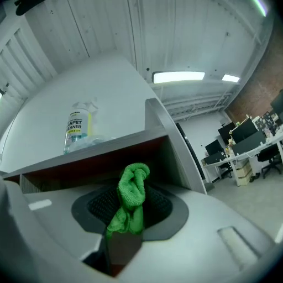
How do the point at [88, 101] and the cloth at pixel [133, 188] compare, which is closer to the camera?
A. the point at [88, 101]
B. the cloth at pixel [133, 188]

B. the cloth at pixel [133, 188]

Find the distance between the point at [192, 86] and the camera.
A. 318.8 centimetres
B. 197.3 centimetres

B. 197.3 centimetres

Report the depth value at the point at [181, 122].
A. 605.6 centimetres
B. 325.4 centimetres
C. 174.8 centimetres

B. 325.4 centimetres

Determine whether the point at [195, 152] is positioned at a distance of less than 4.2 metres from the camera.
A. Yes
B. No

A. Yes

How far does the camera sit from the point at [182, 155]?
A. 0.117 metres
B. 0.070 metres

B. 0.070 metres

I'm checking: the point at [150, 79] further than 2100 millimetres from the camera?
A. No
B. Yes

A. No

